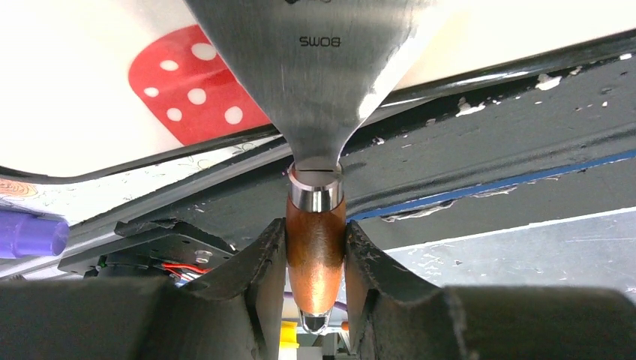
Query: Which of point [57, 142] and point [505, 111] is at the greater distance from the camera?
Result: point [57, 142]
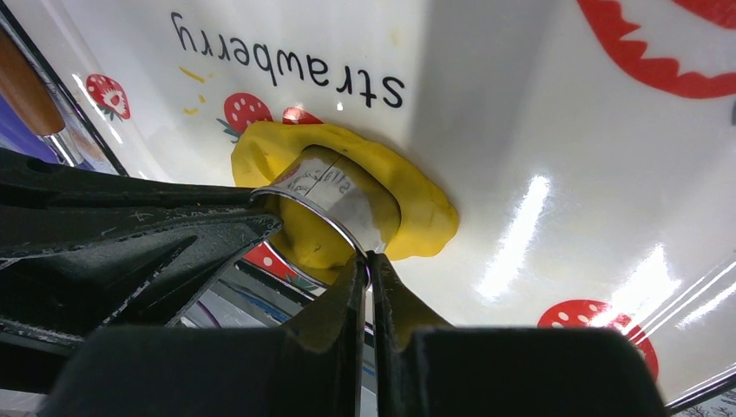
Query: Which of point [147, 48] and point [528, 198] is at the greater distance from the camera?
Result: point [147, 48]
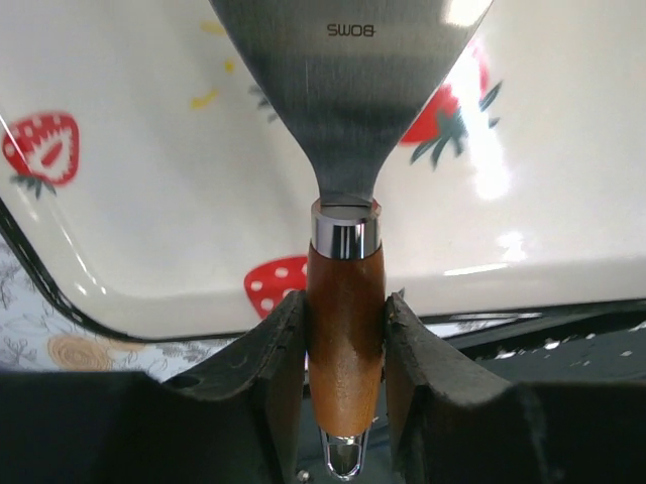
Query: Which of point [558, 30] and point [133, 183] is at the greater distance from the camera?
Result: point [133, 183]
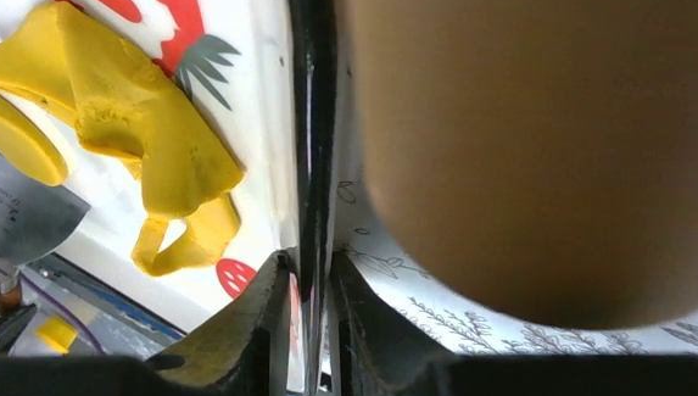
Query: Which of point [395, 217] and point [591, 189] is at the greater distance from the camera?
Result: point [395, 217]
